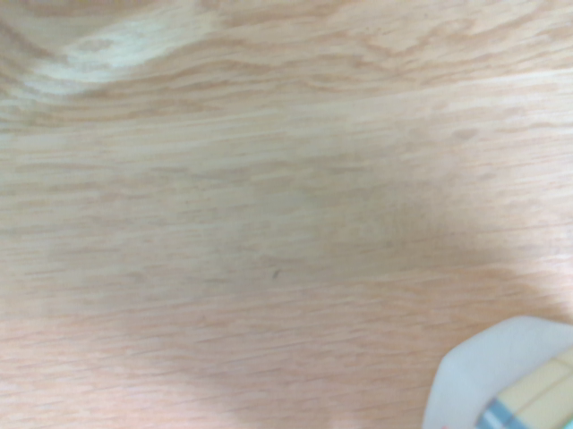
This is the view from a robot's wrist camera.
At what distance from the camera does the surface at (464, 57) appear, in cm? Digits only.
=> 15.4
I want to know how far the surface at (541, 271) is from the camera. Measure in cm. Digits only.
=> 15.7
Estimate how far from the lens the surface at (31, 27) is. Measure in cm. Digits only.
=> 15.2
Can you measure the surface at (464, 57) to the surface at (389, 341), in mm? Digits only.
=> 84
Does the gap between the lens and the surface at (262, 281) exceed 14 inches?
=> no
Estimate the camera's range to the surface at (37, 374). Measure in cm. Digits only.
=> 15.5
